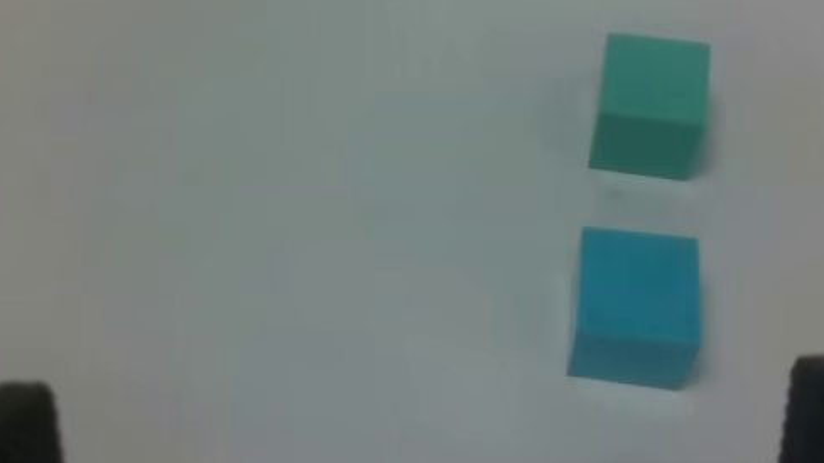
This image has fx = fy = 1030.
fingertips to the teal-green cube seen at column 650, row 105	11.3 inches
forward reach from fingertips to the blue cube seen at column 637, row 306	7.6 inches
the blue cube seen at column 637, row 306 left or right of hand	Right
